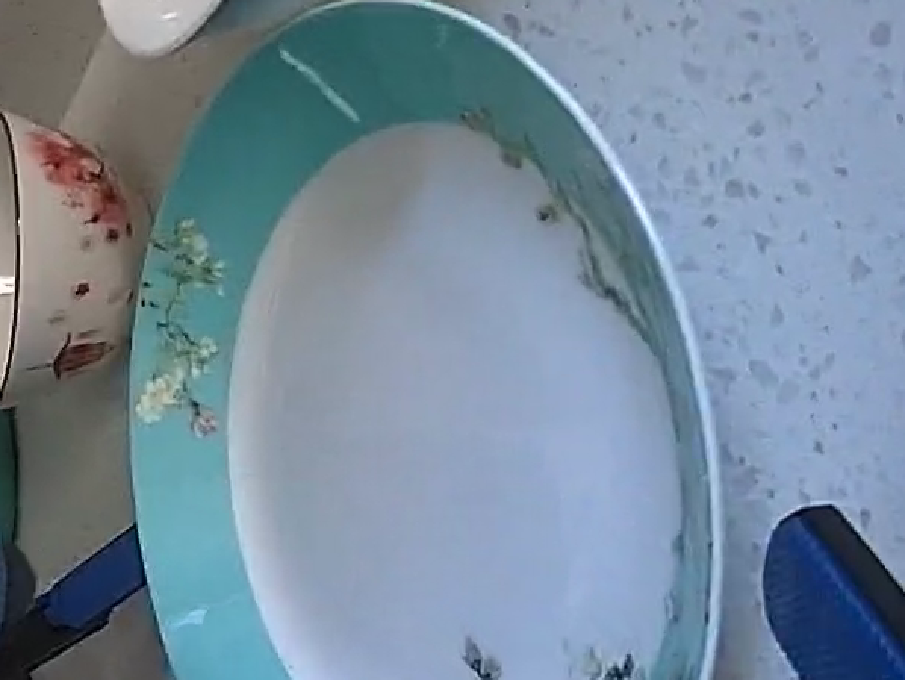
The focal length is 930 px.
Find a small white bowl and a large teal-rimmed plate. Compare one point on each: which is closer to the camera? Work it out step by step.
Small white bowl: at (44, 220), depth ~ 31.5 cm
Large teal-rimmed plate: at (432, 480), depth ~ 22.3 cm
Comparison: 22.3 < 31.5
Answer: large teal-rimmed plate
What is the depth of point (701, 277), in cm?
17.6
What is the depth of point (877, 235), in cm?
14.7
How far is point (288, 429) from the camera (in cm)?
27.1
